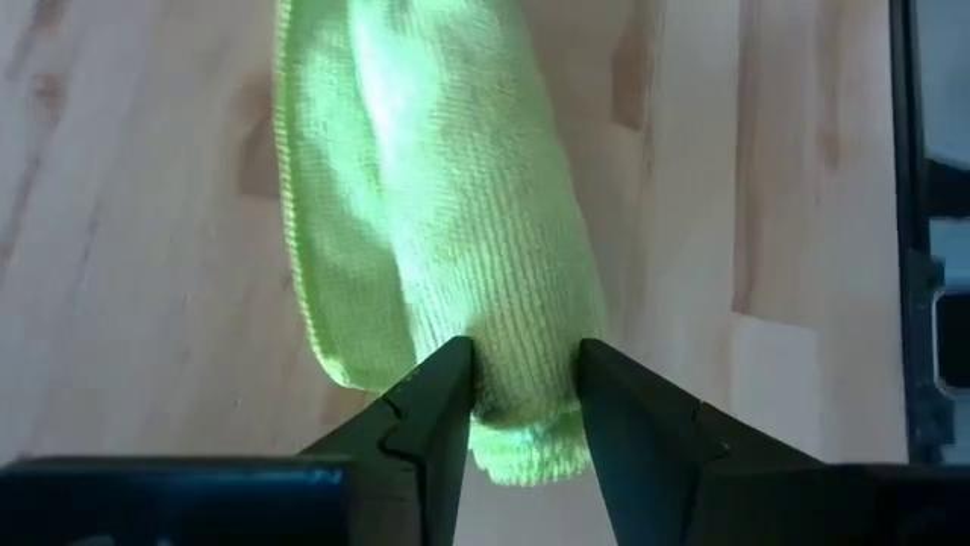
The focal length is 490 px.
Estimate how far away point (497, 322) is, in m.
0.101
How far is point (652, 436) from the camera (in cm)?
7.0
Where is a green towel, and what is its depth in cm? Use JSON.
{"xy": [435, 234], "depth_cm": 10.8}
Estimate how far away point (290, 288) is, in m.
0.124
